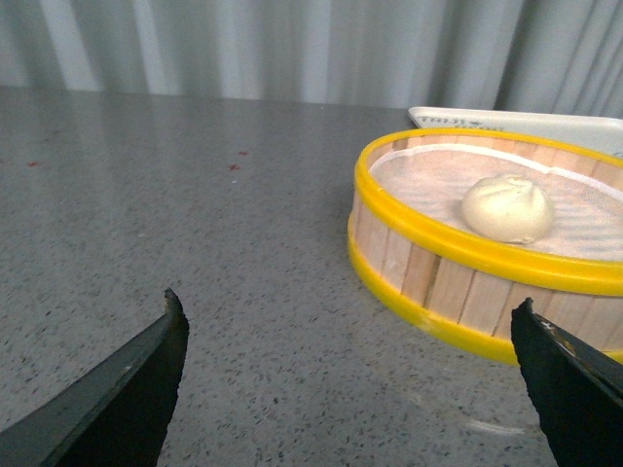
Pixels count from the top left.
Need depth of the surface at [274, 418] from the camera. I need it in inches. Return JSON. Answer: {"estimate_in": 7.1}
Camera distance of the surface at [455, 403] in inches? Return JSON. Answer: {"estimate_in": 7.5}
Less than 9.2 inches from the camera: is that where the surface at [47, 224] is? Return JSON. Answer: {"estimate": false}
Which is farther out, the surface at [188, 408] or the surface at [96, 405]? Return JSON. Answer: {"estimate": "surface at [188, 408]"}
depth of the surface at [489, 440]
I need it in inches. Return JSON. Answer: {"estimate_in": 7.0}
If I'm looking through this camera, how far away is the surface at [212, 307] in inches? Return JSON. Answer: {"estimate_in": 9.5}
